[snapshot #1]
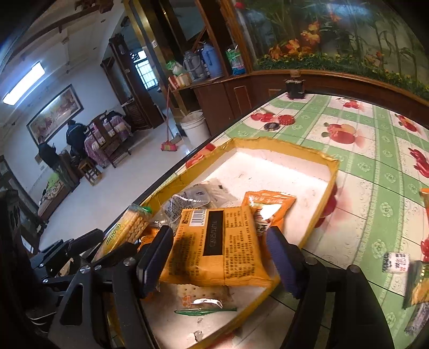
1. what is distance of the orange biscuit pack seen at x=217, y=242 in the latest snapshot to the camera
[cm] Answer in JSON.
{"answer_cm": 12}
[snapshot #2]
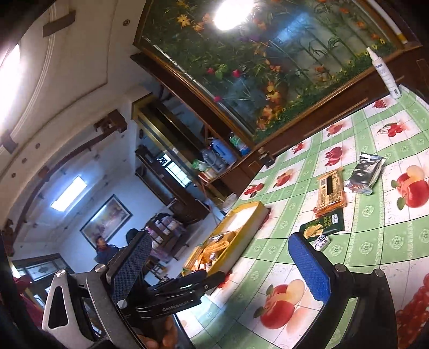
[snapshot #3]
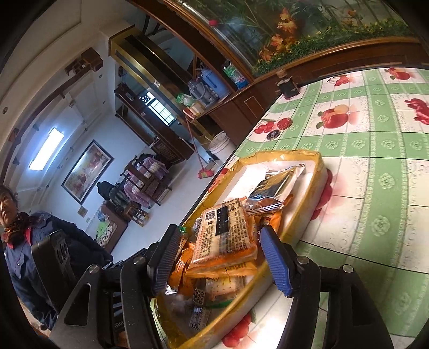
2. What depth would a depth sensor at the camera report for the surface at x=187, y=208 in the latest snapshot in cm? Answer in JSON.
{"answer_cm": 220}
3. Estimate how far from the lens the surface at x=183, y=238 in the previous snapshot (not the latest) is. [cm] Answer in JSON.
{"answer_cm": 385}
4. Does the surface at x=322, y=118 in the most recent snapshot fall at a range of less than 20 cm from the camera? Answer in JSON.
{"answer": false}
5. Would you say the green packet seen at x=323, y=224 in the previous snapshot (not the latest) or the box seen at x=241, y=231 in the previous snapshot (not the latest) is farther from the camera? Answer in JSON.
{"answer": "box"}
